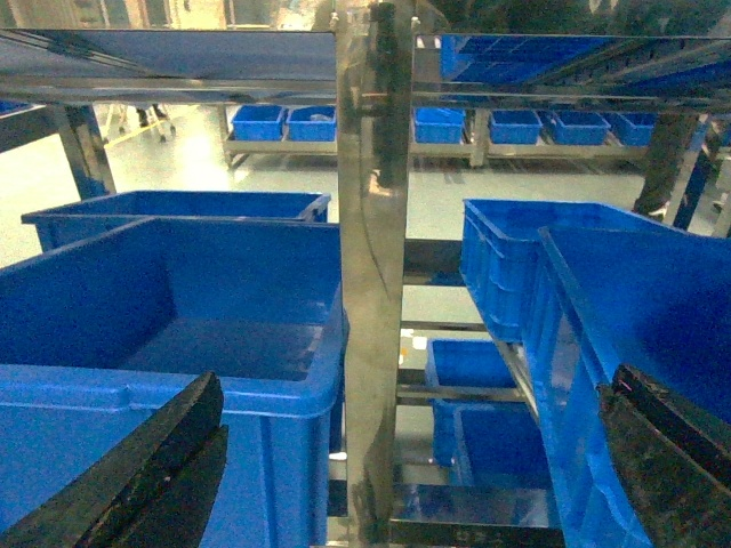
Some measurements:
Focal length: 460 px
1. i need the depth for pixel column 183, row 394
Estimated at 8.9 cm.
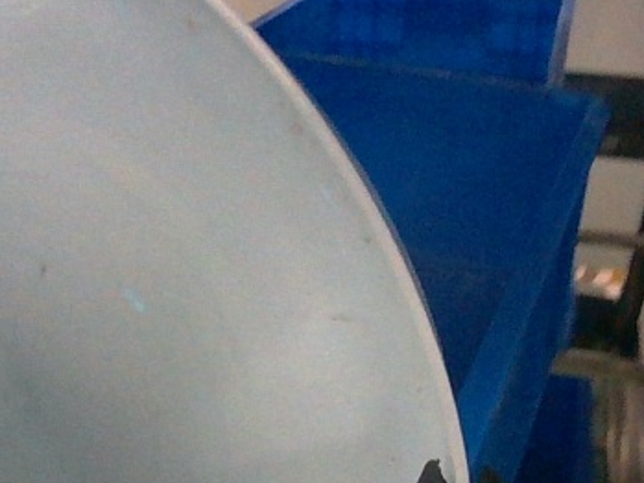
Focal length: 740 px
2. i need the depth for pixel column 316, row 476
Estimated at 11.2 cm.
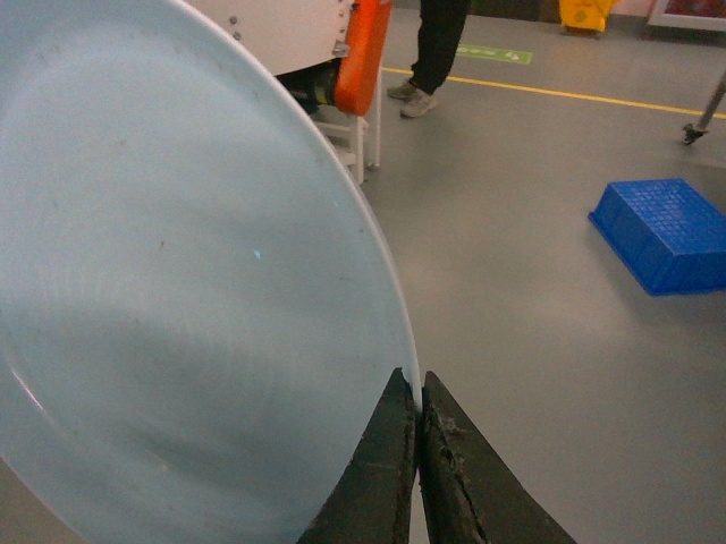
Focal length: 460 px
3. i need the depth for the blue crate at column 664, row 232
Estimated at 152.6 cm.
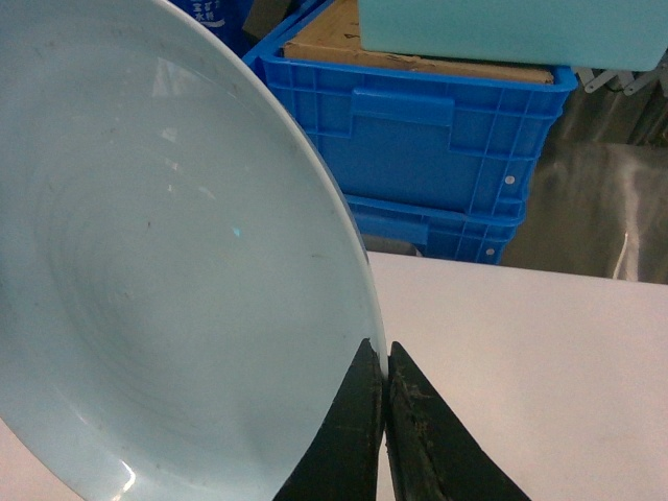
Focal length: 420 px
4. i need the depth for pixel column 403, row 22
Estimated at 43.8 cm.
